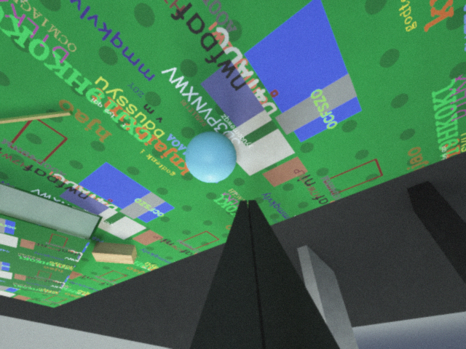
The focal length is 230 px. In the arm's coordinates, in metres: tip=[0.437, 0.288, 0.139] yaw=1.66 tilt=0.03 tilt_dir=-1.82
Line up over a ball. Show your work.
Ball: pixel (210, 156)
Where the gripper would land: (242, 122)
Error right in the image ≈ -0.021 m
Error up in the image ≈ -0.006 m
Image right, in the arm's axes = (cos(yaw), sin(yaw)) = (cos(1.66), sin(1.66)) = (-0.089, 0.996)
Image up, in the arm's axes = (-sin(yaw), cos(yaw)) = (-0.996, -0.089)
Move = error right × image right + error up × image up = -0.021 × (-0.089, 0.996) + (-0.006) × (-0.996, -0.089) = (0.008, -0.020) m
Target = tip + move = (0.437, 0.288) + (0.008, -0.020) = (0.445, 0.268) m
Distance to move = √(0.008² + (-0.020)²) = 0.022 m
Lined up already (within 0.02 m)? 0.022 ≥ 0.02, so no
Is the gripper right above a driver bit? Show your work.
Driver bit: pixel (36, 116)
Where the gripper would land: (242, 122)
Error right in the image ≈ -0.145 m
Error up in the image ≈ 0.006 m
Image right, in the arm's axes = (cos(yaw), sin(yaw)) = (cos(1.66), sin(1.66)) = (-0.089, 0.996)
Image up, in the arm's axes = (-sin(yaw), cos(yaw)) = (-0.996, -0.089)
Move = error right × image right + error up × image up = -0.145 × (-0.089, 0.996) + 0.006 × (-0.996, -0.089) = (0.007, -0.145) m
Target = tip + move = (0.437, 0.288) + (0.007, -0.145) = (0.444, 0.143) m
Distance to move = √(0.007² + (-0.145)²) = 0.145 m
Lined up (within 0.02 m)? 0.145 ≥ 0.02, so no
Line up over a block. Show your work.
Block: pixel (114, 252)
Where the gripper would land: (242, 122)
Error right in the image ≈ -0.152 m
Error up in the image ≈ -0.176 m
Image right, in the arm's axes = (cos(yaw), sin(yaw)) = (cos(1.66), sin(1.66)) = (-0.089, 0.996)
Image up, in the arm's axes = (-sin(yaw), cos(yaw)) = (-0.996, -0.089)
Move = error right × image right + error up × image up = -0.152 × (-0.089, 0.996) + (-0.176) × (-0.996, -0.089) = (0.189, -0.136) m
Target = tip + move = (0.437, 0.288) + (0.189, -0.136) = (0.626, 0.152) m
Distance to move = √(0.189² + (-0.136)²) = 0.233 m
Lined up already (within 0.02 m)? 0.233 ≥ 0.02, so no
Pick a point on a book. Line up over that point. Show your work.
Book: pixel (41, 240)
Where the gripper would land: (242, 122)
Error right in the image ≈ -0.197 m
Error up in the image ≈ -0.117 m
Image right, in the arm's axes = (cos(yaw), sin(yaw)) = (cos(1.66), sin(1.66)) = (-0.089, 0.996)
Image up, in the arm's axes = (-sin(yaw), cos(yaw)) = (-0.996, -0.089)
Move = error right × image right + error up × image up = -0.197 × (-0.089, 0.996) + (-0.117) × (-0.996, -0.089) = (0.134, -0.186) m
Target = tip + move = (0.437, 0.288) + (0.134, -0.186) = (0.571, 0.102) m
Distance to move = √(0.134² + (-0.186)²) = 0.229 m
Lined up already (within 0.02 m)? 0.229 ≥ 0.02, so no
